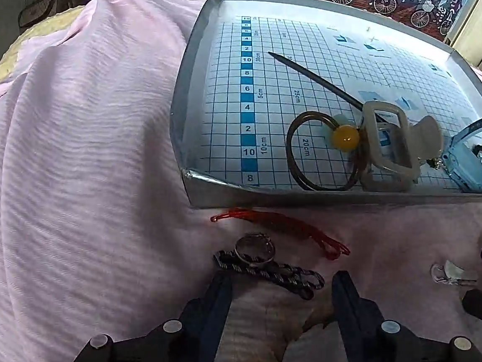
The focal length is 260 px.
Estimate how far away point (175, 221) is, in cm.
11.8
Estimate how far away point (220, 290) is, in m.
0.096
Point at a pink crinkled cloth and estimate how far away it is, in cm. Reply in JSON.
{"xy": [74, 233], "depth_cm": 9.0}
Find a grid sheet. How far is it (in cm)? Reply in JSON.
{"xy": [256, 95], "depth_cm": 17.6}
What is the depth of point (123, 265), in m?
0.094
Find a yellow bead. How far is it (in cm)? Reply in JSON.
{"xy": [346, 135], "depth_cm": 15.3}
